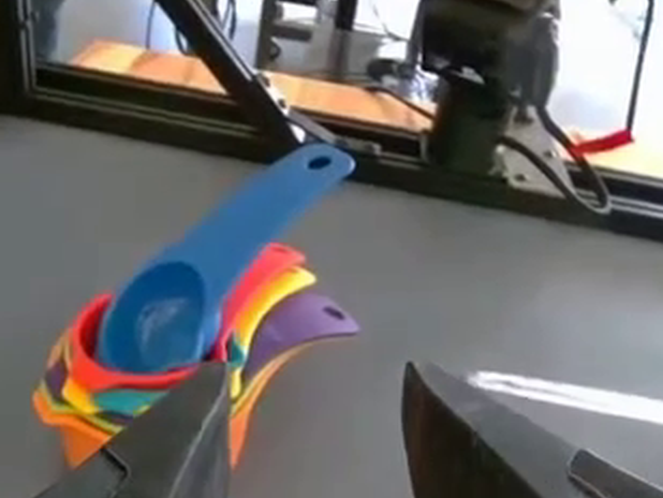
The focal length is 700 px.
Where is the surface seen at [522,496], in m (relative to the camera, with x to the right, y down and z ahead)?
(0.018, 0.024, 0.068)

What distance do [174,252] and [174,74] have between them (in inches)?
17.26

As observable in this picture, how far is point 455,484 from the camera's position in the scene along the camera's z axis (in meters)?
0.084

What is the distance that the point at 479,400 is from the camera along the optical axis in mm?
91

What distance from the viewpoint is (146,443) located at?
0.243 feet

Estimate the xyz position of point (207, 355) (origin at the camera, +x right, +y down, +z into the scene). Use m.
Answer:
(-0.049, 0.041, 0.268)

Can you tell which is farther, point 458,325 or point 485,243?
point 485,243

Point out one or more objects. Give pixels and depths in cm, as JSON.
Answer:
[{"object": "blue cup", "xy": [155, 318], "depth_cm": 26.3}]

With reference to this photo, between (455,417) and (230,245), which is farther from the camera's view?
(230,245)

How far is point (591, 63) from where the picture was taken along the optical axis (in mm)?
3384

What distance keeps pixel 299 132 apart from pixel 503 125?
0.498ft

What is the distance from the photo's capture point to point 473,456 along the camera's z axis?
0.079m

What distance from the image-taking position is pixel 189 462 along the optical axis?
0.071 meters

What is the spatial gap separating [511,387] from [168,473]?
342 millimetres

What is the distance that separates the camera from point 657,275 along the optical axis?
0.511 m

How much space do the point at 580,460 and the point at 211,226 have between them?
0.711ft

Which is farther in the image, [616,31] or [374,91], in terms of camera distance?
[616,31]

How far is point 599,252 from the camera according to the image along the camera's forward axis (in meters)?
0.525
